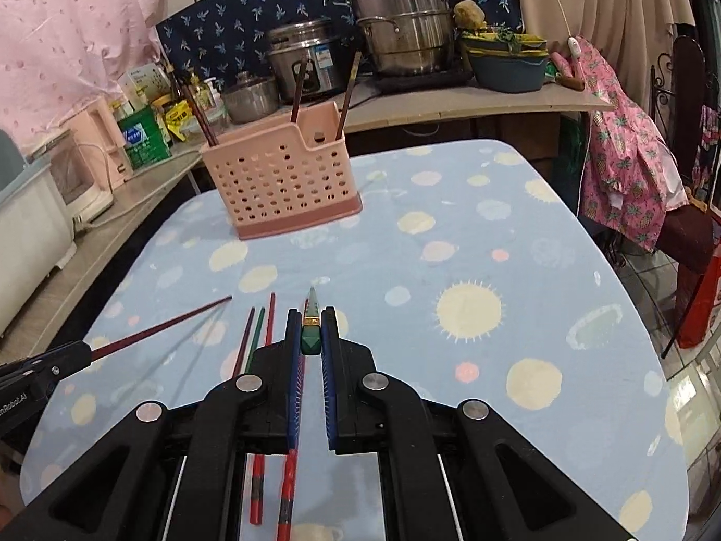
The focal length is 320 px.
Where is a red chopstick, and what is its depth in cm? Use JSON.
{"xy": [257, 486], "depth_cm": 18.4}
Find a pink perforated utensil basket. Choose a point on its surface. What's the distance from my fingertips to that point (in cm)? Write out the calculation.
Where the fingertips would meet: at (315, 329), depth: about 12.9 cm
Pink perforated utensil basket: at (283, 175), depth: about 40.7 cm
Forward = object depth - fingertip depth = 40.7 - 12.9 = 27.8 cm
Right of the fingertips: about -3.9 cm
Down from the fingertips: about -11.9 cm
Distance = sqrt(forward^2 + right^2 + down^2) = sqrt(27.8^2 + (-3.9)^2 + (-11.9)^2) = 30.5 cm
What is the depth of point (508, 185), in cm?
38.9
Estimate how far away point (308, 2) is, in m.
0.96
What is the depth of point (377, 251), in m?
0.36
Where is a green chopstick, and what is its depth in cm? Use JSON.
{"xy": [259, 323], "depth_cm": 32.4}
